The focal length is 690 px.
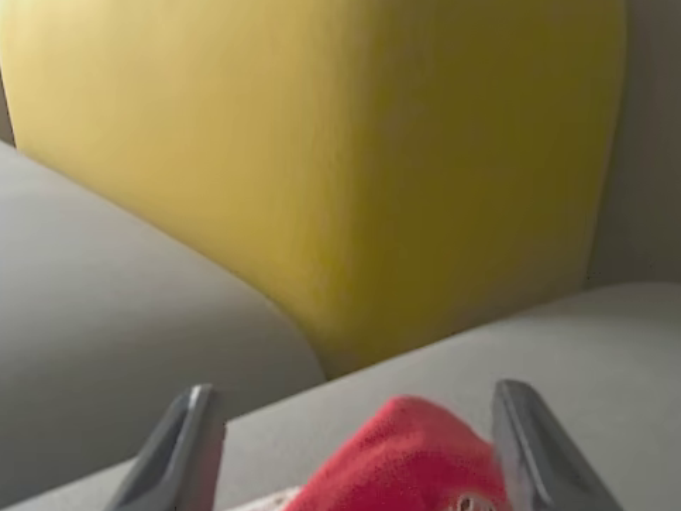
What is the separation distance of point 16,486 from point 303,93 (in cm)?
35.4

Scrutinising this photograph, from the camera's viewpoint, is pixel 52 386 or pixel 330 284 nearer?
pixel 52 386

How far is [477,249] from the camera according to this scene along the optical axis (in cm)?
60.0

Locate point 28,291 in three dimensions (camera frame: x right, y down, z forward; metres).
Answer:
(-0.260, 0.030, 0.573)

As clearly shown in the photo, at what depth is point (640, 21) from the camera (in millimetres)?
609

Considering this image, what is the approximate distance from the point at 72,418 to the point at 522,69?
43.1 cm

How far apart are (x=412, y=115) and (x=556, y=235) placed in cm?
21.9

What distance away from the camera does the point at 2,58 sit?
46.42 inches

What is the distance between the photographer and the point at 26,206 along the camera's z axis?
0.775 meters

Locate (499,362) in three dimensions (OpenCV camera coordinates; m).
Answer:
(0.100, 0.067, 0.432)

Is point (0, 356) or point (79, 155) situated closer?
point (0, 356)

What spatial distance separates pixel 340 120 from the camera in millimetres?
537

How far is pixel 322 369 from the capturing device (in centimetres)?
61.1

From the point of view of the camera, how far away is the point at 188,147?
72.3cm

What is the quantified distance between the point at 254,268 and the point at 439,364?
0.285m

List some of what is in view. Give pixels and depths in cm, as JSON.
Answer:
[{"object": "yellow back cushion", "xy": [312, 91], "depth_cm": 54.9}]

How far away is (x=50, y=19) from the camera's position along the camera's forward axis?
0.970 m

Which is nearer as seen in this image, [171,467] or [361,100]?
[171,467]
